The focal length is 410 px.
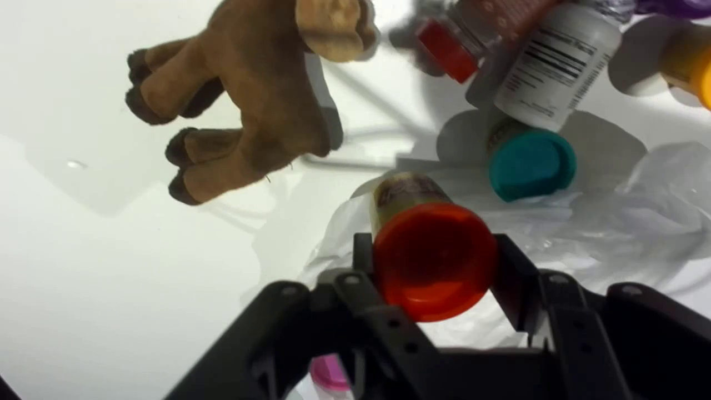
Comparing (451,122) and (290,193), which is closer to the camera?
(451,122)

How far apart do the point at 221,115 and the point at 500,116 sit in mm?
208

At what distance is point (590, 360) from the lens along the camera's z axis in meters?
0.084

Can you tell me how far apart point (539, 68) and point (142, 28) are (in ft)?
0.871

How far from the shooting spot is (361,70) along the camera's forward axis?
28.7cm

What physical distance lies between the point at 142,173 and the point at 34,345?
0.296m

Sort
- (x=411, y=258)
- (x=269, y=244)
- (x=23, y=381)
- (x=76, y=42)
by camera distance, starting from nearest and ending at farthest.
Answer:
(x=411, y=258) → (x=76, y=42) → (x=269, y=244) → (x=23, y=381)

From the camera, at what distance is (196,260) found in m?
0.386

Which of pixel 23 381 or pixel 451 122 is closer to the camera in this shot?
pixel 451 122

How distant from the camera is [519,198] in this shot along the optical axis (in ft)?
0.874

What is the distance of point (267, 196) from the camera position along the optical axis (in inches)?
13.59

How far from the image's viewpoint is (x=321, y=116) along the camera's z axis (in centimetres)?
27.2

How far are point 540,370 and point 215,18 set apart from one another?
0.773 feet

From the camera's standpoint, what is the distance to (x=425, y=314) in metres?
0.156

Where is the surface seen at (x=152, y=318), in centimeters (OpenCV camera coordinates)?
(-21.9, 12.2, 43.2)

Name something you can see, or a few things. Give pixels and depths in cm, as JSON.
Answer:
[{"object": "barcode", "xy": [587, 85], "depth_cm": 23.9}, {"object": "dark printed label", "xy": [411, 189], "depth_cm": 17.5}, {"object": "panel", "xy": [561, 62], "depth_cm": 23.0}, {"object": "white bottle", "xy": [542, 103], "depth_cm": 24.2}]

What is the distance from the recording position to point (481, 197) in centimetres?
31.8

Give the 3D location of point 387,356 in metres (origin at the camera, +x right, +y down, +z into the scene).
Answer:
(0.006, 0.032, 0.086)
